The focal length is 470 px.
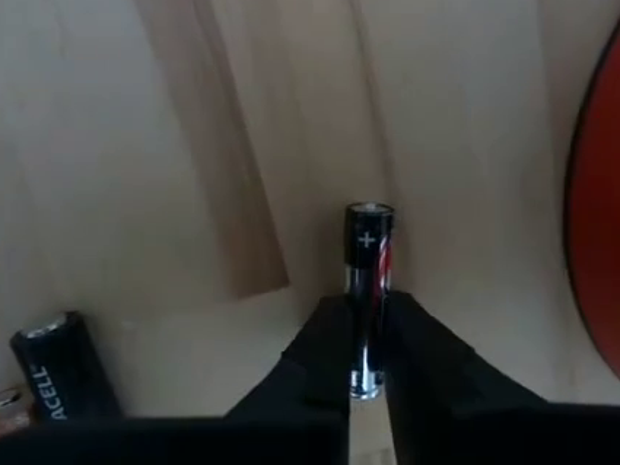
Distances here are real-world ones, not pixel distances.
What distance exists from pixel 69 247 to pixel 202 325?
31 mm

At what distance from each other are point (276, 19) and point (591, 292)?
0.280ft

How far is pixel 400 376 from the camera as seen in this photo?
0.080 m

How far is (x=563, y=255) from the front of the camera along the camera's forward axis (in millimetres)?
105

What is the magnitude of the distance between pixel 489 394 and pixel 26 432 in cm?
5.2

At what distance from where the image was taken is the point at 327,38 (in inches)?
3.52

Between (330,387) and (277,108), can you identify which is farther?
(277,108)

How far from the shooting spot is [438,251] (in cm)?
10.2

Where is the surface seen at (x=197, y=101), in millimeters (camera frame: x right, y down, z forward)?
(-21, -25, 91)

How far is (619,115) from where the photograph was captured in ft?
0.291

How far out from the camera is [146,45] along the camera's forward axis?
0.088 metres

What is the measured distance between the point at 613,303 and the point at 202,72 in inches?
3.67

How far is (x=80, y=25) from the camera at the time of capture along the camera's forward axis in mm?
86

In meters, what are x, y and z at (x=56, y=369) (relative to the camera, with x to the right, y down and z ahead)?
(-0.052, 0.028, 0.097)

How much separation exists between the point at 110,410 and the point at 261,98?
2.92 inches

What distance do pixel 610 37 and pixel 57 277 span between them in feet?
0.398

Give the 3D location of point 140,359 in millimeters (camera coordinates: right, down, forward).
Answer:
(-37, 28, 104)

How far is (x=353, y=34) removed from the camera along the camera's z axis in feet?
0.294

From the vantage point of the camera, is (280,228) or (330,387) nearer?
(330,387)

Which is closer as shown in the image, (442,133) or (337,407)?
(337,407)

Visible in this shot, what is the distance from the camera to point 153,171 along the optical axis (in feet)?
0.307
